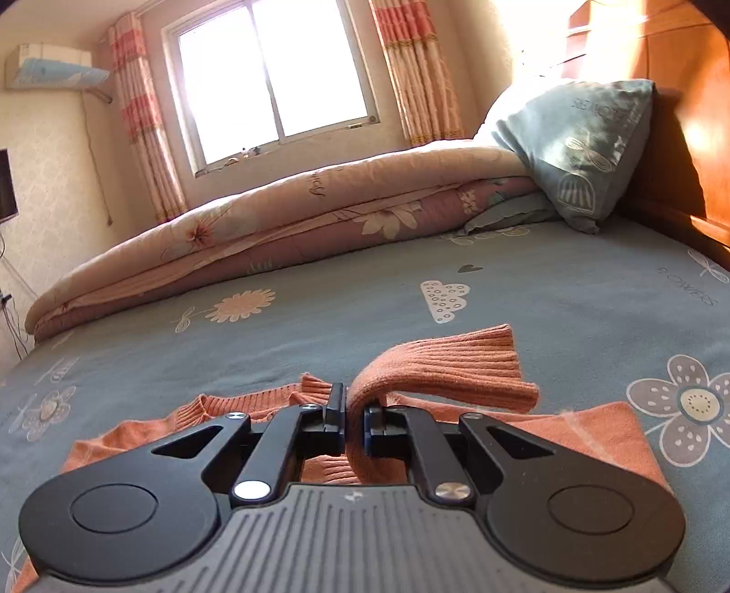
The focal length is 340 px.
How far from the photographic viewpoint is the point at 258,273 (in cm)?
82.1

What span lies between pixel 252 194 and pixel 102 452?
2.179 ft

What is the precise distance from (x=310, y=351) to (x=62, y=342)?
963mm

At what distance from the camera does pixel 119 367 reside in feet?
1.731

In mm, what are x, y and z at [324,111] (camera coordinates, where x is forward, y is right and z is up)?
(2082, -203, 1421)

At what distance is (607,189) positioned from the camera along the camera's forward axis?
19.64 inches

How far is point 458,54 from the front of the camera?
5.552 ft

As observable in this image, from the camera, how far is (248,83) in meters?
1.989

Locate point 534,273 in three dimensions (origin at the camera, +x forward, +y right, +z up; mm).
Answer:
(469, 279, 61)

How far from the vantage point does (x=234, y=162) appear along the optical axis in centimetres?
217.6

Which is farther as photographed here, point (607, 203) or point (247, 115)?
point (247, 115)

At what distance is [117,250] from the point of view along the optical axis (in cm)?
83.0

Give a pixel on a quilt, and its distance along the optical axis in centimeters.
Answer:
[273,219], 76.7 centimeters

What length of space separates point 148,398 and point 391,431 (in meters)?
0.448

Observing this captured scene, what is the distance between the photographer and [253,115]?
210.4 cm

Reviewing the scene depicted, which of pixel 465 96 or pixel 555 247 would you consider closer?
pixel 555 247

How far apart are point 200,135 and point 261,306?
7.436 ft

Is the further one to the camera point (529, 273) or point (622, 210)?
point (622, 210)
